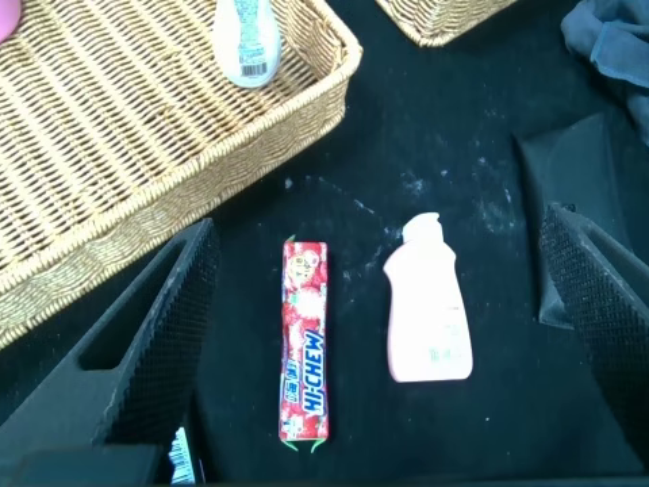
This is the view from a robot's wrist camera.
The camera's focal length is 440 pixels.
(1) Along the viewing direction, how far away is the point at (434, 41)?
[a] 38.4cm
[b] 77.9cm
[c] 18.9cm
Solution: [a] 38.4cm
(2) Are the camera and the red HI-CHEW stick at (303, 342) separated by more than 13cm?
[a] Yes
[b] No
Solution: [a] Yes
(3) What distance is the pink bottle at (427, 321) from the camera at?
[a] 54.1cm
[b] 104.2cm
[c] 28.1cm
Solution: [c] 28.1cm
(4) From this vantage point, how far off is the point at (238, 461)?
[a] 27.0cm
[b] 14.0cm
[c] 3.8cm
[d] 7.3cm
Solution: [a] 27.0cm
